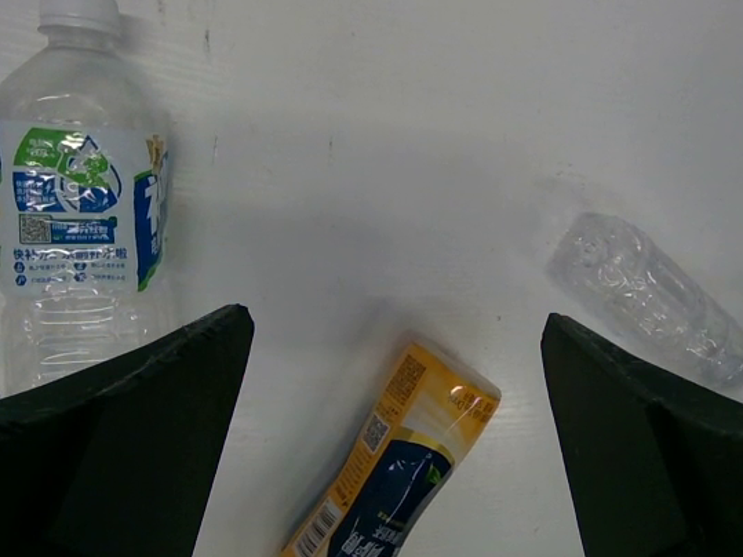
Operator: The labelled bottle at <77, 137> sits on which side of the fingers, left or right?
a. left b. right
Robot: a
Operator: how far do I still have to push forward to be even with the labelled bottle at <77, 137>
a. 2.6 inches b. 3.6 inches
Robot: b
